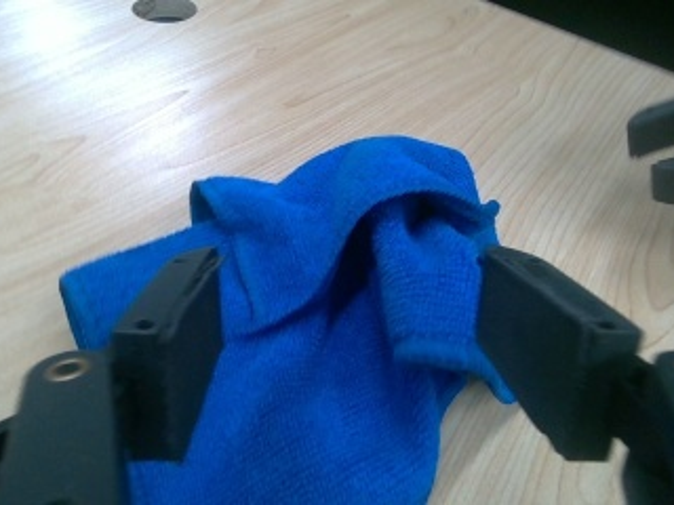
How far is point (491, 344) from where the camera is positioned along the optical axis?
0.10 m

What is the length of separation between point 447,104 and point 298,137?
0.11 meters

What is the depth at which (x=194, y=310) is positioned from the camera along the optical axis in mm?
82

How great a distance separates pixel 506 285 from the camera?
92 mm

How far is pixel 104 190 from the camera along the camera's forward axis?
8.57 inches

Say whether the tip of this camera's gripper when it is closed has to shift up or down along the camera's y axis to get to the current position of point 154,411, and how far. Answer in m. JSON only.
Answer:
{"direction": "down", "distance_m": 0.017}

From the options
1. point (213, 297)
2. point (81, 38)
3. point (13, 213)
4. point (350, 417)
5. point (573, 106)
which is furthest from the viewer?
point (573, 106)

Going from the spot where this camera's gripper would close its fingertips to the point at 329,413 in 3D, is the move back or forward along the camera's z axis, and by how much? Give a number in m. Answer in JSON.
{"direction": "forward", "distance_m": 0.029}

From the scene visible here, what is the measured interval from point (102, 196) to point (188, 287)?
160 mm

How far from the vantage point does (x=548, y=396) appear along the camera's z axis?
0.08m

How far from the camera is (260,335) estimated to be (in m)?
0.16

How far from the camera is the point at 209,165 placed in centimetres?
24.1

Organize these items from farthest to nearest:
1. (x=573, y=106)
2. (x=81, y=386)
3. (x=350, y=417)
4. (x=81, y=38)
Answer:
(x=573, y=106) → (x=81, y=38) → (x=350, y=417) → (x=81, y=386)

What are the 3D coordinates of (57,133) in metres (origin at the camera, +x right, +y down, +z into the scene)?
(-0.153, -0.065, 0.238)

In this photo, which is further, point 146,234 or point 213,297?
point 146,234

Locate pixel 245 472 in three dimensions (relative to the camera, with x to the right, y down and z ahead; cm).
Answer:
(-2.7, 6.4, 13.0)

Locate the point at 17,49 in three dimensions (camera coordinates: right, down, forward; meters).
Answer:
(-0.212, -0.135, 0.285)

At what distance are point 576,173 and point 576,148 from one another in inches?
1.10

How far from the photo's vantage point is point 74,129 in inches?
9.57

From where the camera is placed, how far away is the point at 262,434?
135 millimetres

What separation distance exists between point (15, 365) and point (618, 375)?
0.596 ft

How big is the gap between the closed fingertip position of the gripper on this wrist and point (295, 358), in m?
0.05

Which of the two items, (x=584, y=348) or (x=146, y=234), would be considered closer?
(x=584, y=348)

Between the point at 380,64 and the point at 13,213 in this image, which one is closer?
the point at 13,213

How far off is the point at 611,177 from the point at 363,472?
0.25 metres

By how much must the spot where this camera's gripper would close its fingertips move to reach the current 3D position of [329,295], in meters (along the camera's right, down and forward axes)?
(-0.004, 0.008, 0.054)
